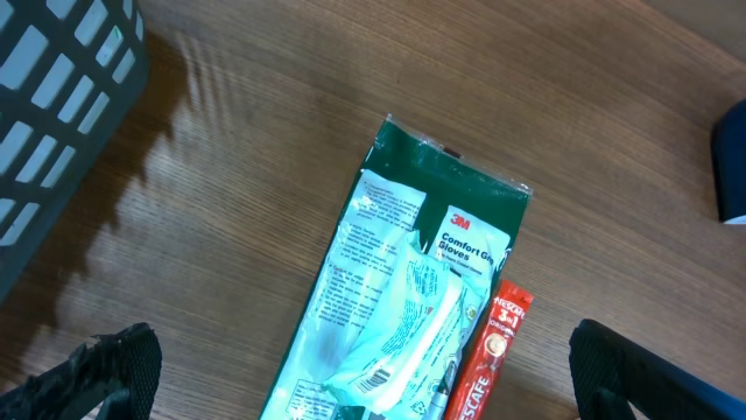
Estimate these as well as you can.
What is the Euclidean distance from the gripper fingertips to the thin red coffee sachet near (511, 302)?
A: 24 centimetres
B: 14 centimetres
A
